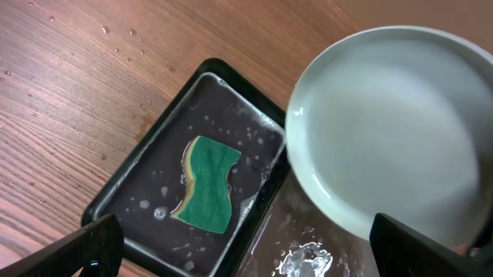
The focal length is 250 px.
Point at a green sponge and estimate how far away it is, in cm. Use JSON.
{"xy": [208, 183], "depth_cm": 35.3}
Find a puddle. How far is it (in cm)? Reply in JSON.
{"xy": [303, 258], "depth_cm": 39.8}
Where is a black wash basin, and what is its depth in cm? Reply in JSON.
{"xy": [123, 191], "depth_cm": 30.9}
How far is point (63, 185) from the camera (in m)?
0.288
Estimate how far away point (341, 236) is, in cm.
43.5
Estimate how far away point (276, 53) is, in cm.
43.9
